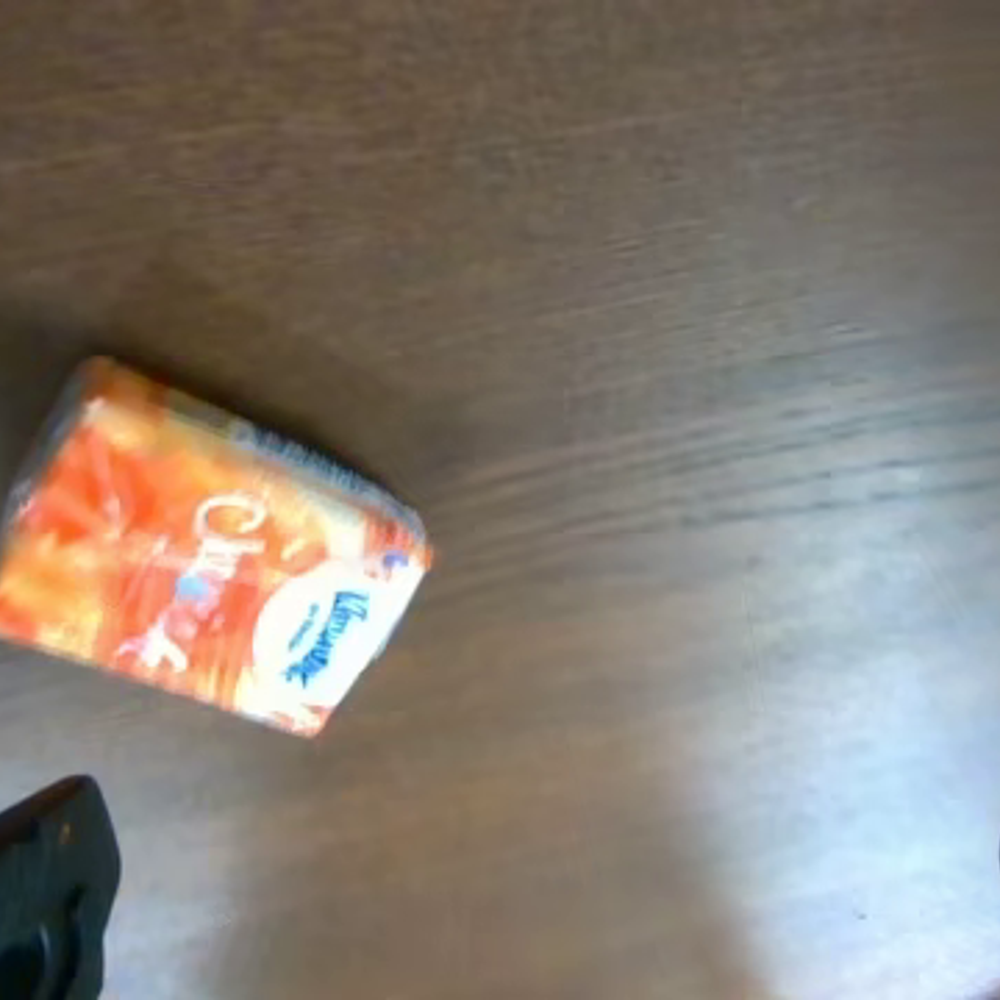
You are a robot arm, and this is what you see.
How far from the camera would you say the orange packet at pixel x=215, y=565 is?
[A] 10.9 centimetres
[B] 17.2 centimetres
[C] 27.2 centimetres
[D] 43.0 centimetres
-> B
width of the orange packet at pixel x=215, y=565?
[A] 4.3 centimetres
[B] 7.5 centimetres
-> B
